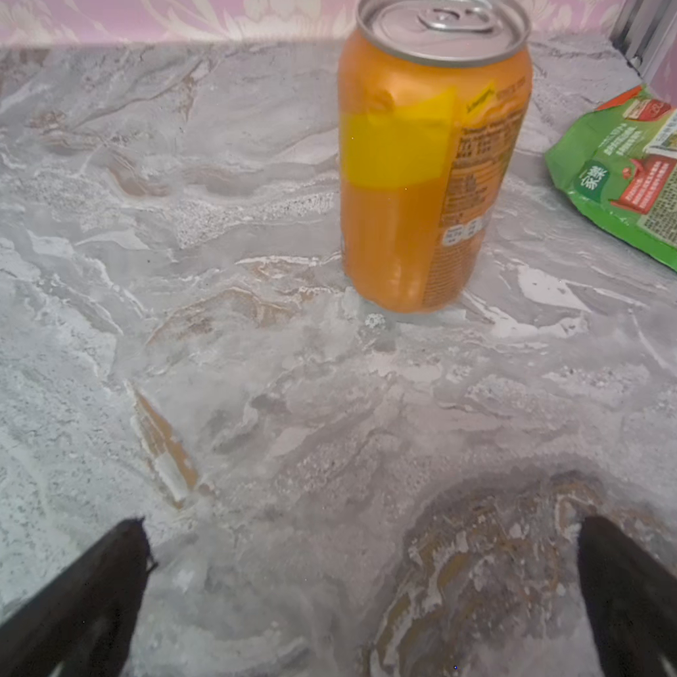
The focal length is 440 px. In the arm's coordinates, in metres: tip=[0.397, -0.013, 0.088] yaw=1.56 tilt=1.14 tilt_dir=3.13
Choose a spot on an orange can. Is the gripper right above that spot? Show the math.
Orange can: pixel (432, 143)
Spot straight below the gripper: (353, 591)
Gap right in the picture ≈ 0.021 m
Gap up in the picture ≈ 0.096 m
Picture right, in the arm's axes = (cos(yaw), sin(yaw)) = (cos(1.56), sin(1.56)) = (0.011, 1.000)
Picture up, in the arm's axes = (-sin(yaw), cos(yaw)) = (-1.000, 0.011)
Move = gap right * picture right + gap up * picture up = 0.021 * (0.011, 1.000) + 0.096 * (-1.000, 0.011) = (-0.096, 0.022) m
Target = tip + move = (0.397, -0.013) + (-0.096, 0.022) = (0.301, 0.009) m
Length of the move = sqrt((-0.096)^2 + 0.022^2) = 0.098 m
Lined up (within 0.02 m)? 0.098 >= 0.02, so no
